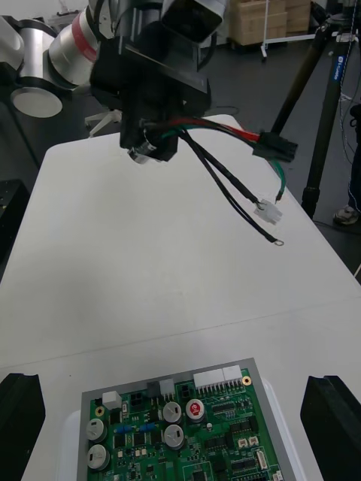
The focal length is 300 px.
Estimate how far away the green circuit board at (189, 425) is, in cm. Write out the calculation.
Physical size: about 15.6 cm
Edge pixels: (105, 425), (265, 425)
Size in pixels = 265 - 105 = 160 px
Distance from the camera = focal length * physical size / size in pixels = 300 * 15.6 / 160 = 29.2 cm
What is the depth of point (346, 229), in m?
1.71
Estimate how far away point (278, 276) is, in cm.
57.4
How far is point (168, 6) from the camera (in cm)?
22.2
